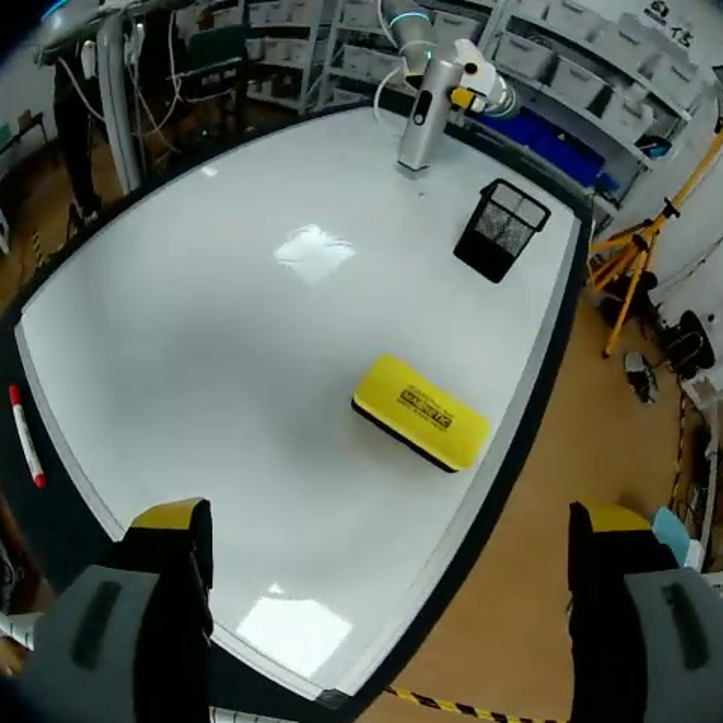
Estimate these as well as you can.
depth from camera for the yellow eraser near (393, 395)
A. 24.8 centimeters
B. 7.4 centimeters
C. 11.1 centimeters
D. 16.6 centimeters
-> A
What's the span of the yellow eraser near (393, 395) along its longest direction?
A. 10.9 centimeters
B. 5.1 centimeters
-> A
